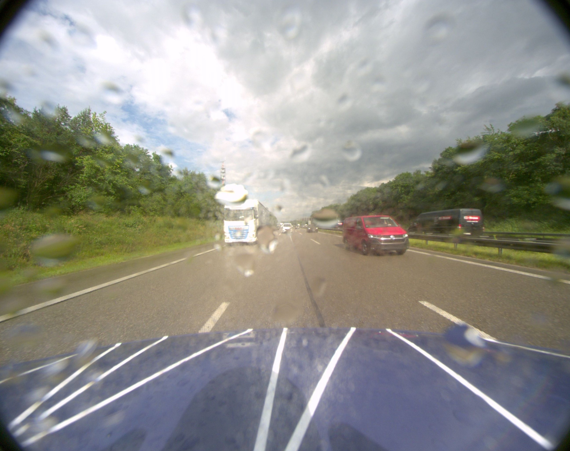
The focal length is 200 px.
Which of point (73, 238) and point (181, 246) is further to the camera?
point (181, 246)

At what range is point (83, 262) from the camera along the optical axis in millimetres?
10926

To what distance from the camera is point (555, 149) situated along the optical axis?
1114 inches

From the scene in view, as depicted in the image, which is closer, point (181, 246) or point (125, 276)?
point (125, 276)

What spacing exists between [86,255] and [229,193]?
4821cm

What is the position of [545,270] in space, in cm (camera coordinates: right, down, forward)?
(766, 125, 591)

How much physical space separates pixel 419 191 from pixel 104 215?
231ft

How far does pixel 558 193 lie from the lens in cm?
2630

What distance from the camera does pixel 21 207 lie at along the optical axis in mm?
12856

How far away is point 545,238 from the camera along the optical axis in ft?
78.1

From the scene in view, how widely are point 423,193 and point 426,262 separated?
229 ft

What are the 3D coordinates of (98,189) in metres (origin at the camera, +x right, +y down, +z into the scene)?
(-18.16, -3.67, 19.38)

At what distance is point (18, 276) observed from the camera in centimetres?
808

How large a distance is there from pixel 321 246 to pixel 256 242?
5482 mm

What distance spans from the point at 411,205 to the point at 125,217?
62654 mm

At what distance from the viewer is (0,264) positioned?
317 inches

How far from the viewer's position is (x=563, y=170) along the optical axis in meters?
28.4

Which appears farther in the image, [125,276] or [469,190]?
[469,190]

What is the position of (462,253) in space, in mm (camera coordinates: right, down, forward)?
(8184, 1184, 9280)

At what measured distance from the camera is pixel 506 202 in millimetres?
31943

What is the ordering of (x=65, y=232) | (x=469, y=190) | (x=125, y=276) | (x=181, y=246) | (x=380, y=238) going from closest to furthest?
(x=125, y=276), (x=380, y=238), (x=65, y=232), (x=181, y=246), (x=469, y=190)

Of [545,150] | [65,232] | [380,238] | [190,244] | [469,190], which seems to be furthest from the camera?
[469,190]

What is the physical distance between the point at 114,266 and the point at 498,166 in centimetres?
5279
